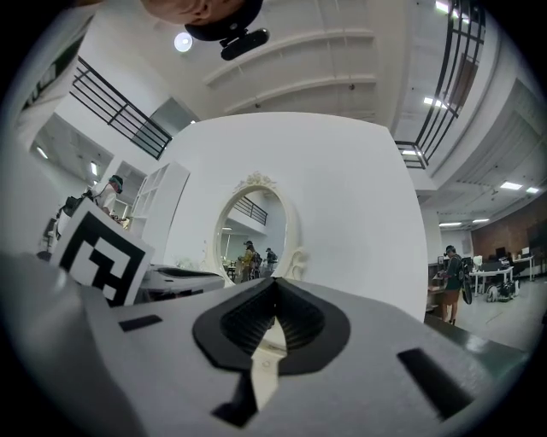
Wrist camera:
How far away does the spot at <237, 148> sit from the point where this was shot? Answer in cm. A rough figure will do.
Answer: 104
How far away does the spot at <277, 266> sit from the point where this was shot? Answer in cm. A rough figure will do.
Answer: 53
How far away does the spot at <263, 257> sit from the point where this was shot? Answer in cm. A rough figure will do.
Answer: 63
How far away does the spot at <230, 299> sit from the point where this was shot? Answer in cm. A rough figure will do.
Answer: 7
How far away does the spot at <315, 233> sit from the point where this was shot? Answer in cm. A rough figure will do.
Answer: 58
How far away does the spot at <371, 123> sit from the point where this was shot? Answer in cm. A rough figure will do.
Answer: 68
